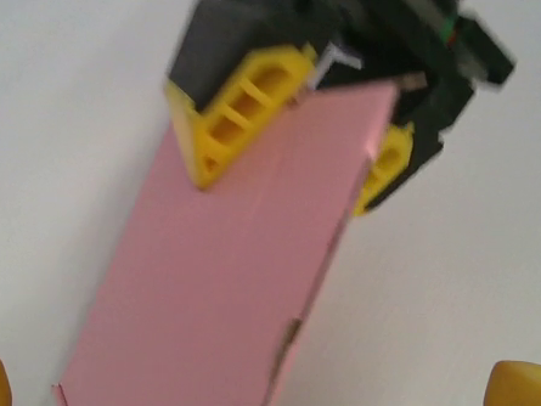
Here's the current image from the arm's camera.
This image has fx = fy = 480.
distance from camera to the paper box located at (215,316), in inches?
5.5 in
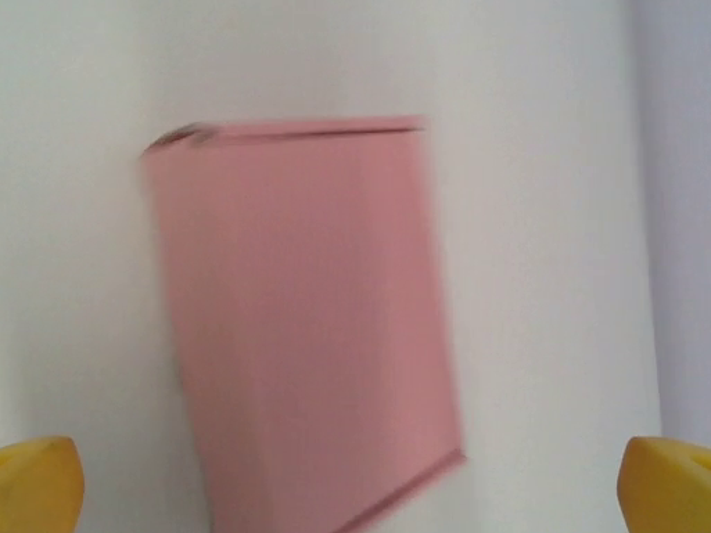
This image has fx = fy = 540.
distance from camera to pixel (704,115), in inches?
18.5 in
